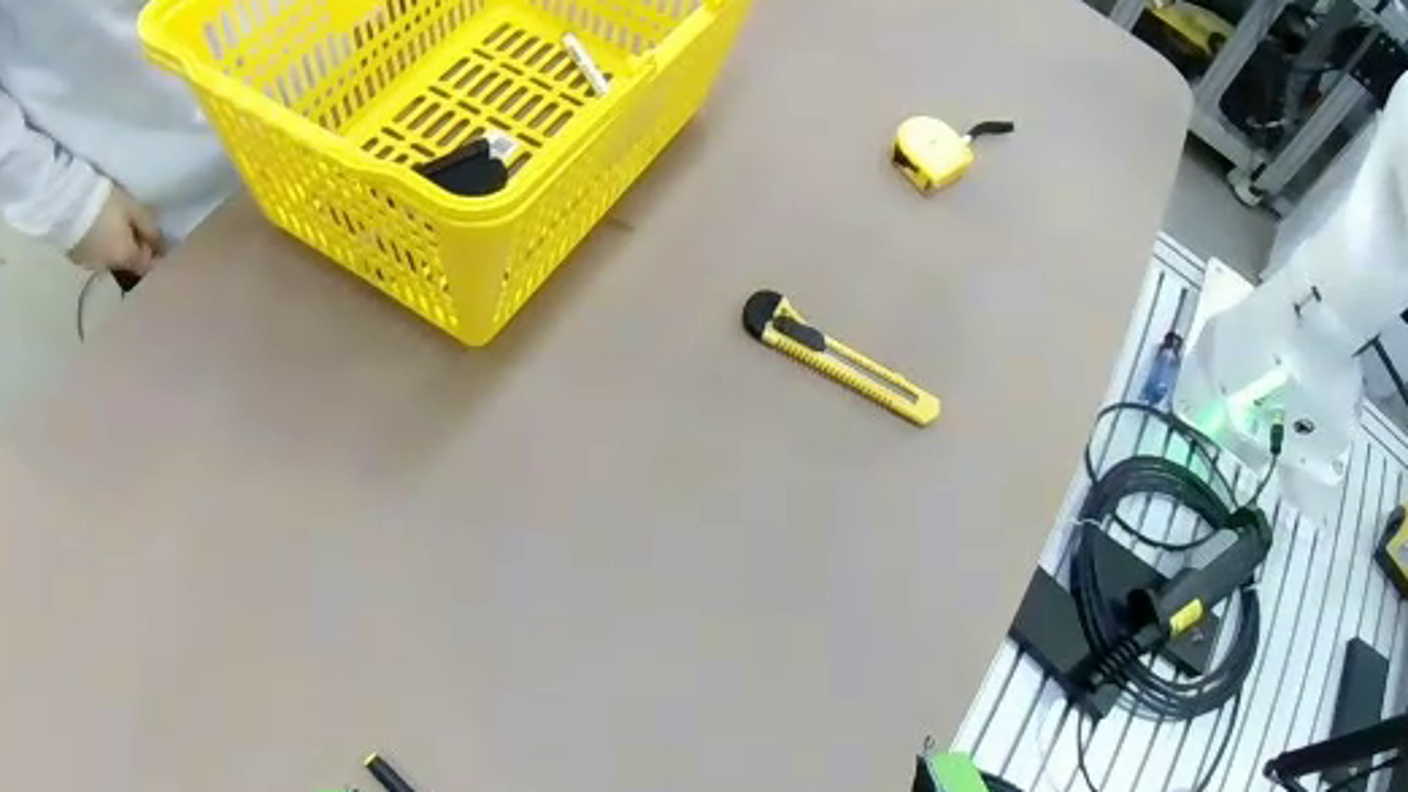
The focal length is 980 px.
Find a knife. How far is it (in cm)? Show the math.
Position in the image: (841, 355)
Edges: (745, 301), (928, 423)
Apparent size = √((928 − 745)² + (423 − 301)²) = 220 px
Physical size ≈ 14.4 cm
Distance from the camera = focal length × physical size / apparent size = 980 × 14.4 / 220 = 64.1 cm
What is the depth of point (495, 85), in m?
0.69
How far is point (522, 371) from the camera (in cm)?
60.8
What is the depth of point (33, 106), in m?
0.67
